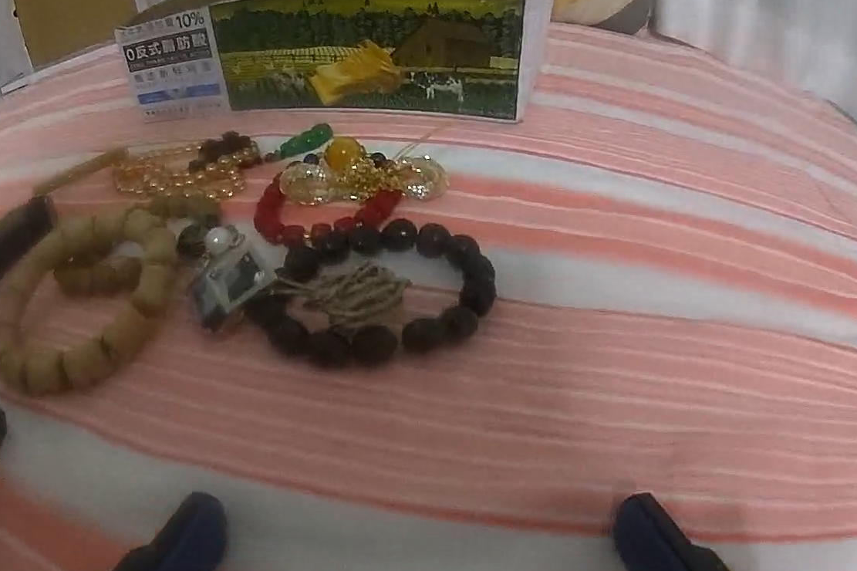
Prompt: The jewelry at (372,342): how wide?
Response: The jewelry at (372,342): about 3.2 inches.

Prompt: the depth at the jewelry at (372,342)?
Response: 5.5 inches from the camera.

